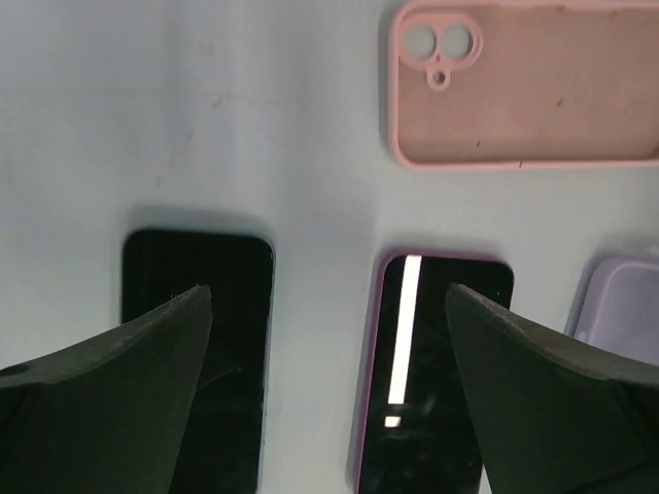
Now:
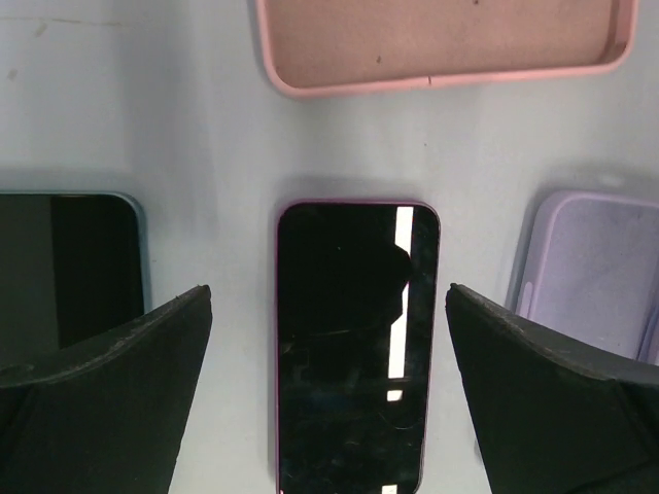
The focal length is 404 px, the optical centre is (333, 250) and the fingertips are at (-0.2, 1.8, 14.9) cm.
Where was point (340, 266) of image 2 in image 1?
[430, 307]
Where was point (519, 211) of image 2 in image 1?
[578, 272]
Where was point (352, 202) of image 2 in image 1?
[445, 256]
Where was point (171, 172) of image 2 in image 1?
[305, 222]
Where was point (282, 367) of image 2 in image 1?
[373, 388]
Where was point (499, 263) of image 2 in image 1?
[557, 315]
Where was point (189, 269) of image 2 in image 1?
[308, 301]
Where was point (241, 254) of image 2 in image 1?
[352, 292]
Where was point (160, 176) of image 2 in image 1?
[295, 225]
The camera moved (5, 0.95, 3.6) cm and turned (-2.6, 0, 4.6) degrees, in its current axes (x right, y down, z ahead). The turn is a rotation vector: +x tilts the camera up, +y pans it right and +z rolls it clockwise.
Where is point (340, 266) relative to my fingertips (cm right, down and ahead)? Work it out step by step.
Match in image 1: (430, 307)
Lens distortion: small
With the camera's turn undone = (430, 307) rotated by (2.6, 0, -4.6) degrees = (433, 281)
Shift in x = 433 - 340 = 93 px
Pixels from centre = 433 - 333 = 100 px
Depth = (focal length * move right - pixels from centre * move ahead) / shift = (404 * 5 - 100 * 3.6) / 93 = (2020 - 360) / 93 = 1660 / 93 = 17.8 cm
Right of the camera = (x - centre x) * depth / focal length = (340 - 333) * 17.8 / 404 = 0.3 cm
Down from the camera = (y - centre y) * depth / focal length = (266 - 250) * 17.8 / 404 = 0.7 cm
From the fingertips = (right, down, depth) - fingertips = (0.3, 0.7, 17.8) - (-0.2, 1.8, 14.9) = (0.5, -1.1, 2.9) cm
If I closed now, would that point be between the fingertips? no
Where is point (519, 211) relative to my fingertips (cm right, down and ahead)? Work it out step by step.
Match in image 1: (578, 272)
Lens distortion: small
With the camera's turn undone = (578, 272) rotated by (2.6, 0, -4.6) degrees = (578, 234)
Shift in x = 578 - 519 = 59 px
Pixels from centre = 578 - 333 = 245 px
Depth = (focal length * move right - pixels from centre * move ahead) / shift = (404 * 5 - 245 * 3.6) / 59 = (2020 - 882) / 59 = 1138 / 59 = 19.3 cm
Right of the camera = (x - centre x) * depth / focal length = (519 - 333) * 19.3 / 404 = 8.9 cm
Down from the camera = (y - centre y) * depth / focal length = (211 - 250) * 19.3 / 404 = -1.9 cm
From the fingertips = (right, down, depth) - fingertips = (8.9, -1.9, 19.3) - (-0.2, 1.8, 14.9) = (9.1, -3.7, 4.4) cm
If I closed now, would that point be between the fingertips? no
